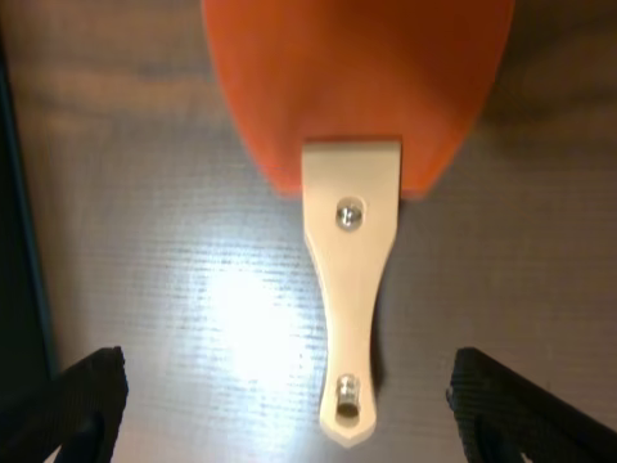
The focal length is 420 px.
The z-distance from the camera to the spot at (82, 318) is 19.7 cm.
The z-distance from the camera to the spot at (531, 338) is 17.7 cm.
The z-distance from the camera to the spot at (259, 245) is 17.6 cm.
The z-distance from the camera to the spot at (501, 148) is 15.4 cm.
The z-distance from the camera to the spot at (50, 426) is 6.5 cm.
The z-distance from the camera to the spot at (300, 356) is 19.1 cm.
